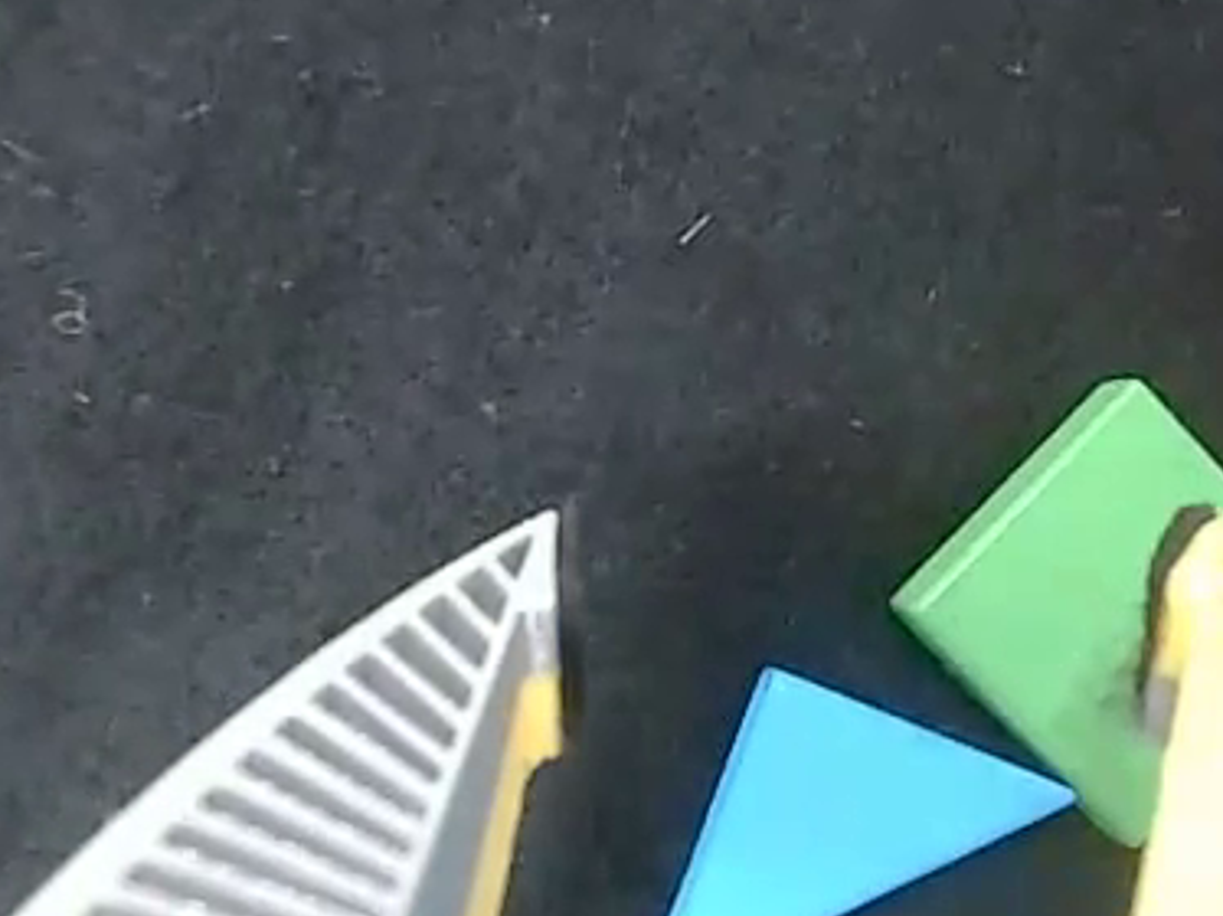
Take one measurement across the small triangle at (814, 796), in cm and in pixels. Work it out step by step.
True size ~ 2.5 cm
Edges: (759, 681), (865, 902)
Apparent size = sqrt((865 - 759)**2 + (902 - 681)**2) = 245 px
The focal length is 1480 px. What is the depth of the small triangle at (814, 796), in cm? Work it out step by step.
Distance from the camera = focal length * true size / apparent size = 1480 * 2.5 / 245 = 15.1 cm
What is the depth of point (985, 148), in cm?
16.3
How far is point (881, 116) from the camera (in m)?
0.161
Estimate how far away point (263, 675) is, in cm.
15.1
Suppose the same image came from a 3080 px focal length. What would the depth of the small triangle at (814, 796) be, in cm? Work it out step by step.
Distance from the camera = focal length * true size / apparent size = 3080 * 2.5 / 245 = 31.4 cm
